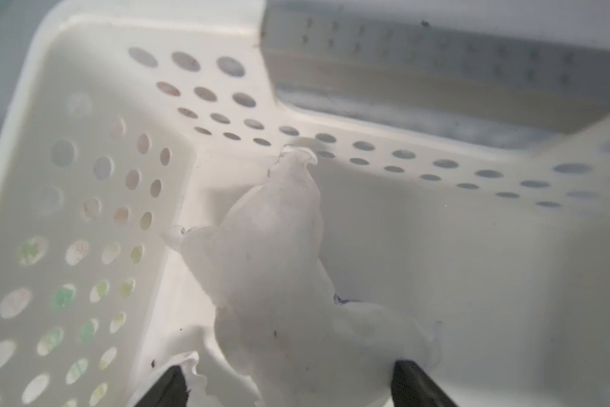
- What's the fingertip-to-target distance if the target is the basket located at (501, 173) (inches)?
= 4
